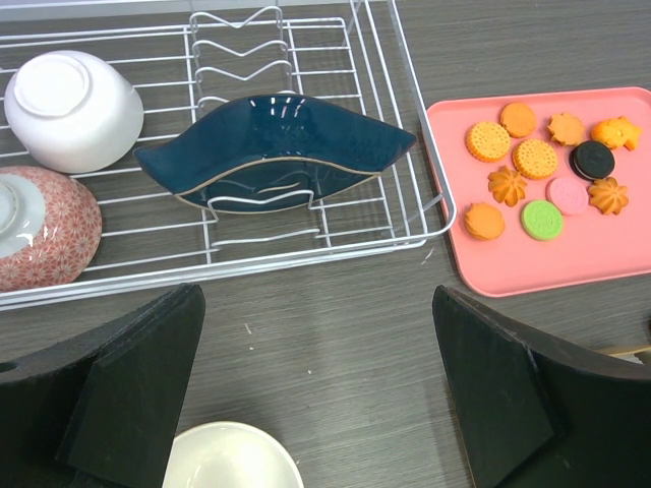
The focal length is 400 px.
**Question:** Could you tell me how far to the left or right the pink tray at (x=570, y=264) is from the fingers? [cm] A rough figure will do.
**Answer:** That's 26cm to the right.

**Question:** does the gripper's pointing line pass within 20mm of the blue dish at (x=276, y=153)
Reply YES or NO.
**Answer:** NO

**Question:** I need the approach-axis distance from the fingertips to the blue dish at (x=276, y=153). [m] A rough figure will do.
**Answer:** The blue dish at (x=276, y=153): 0.14m.

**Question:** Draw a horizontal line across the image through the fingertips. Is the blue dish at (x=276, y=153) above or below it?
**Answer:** In the image, the blue dish at (x=276, y=153) is above the fingertips.

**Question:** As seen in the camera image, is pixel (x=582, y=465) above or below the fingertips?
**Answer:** Pixel (x=582, y=465) appears below the fingertips in the camera image.

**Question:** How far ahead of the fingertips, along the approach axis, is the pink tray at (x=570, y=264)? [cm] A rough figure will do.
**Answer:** Estimated 16cm.

